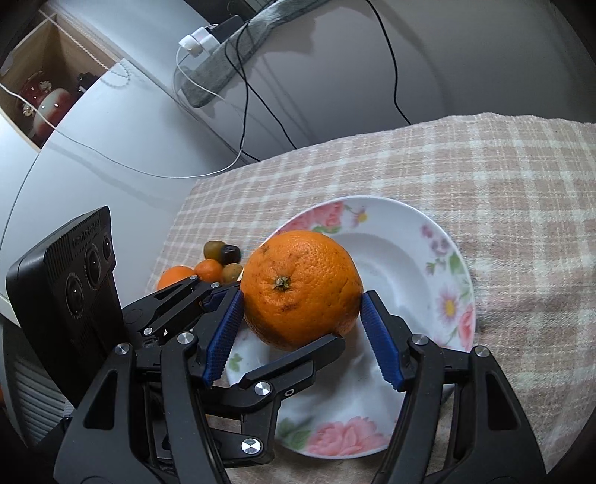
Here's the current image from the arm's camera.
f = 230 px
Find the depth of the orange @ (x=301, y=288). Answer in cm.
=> 10.5 centimeters
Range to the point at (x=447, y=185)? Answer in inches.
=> 6.1 inches
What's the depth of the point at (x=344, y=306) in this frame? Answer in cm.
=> 10.7 centimeters
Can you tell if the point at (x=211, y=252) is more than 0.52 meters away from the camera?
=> no
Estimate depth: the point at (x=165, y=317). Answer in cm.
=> 12.4 centimeters
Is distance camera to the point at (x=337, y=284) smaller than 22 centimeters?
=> yes
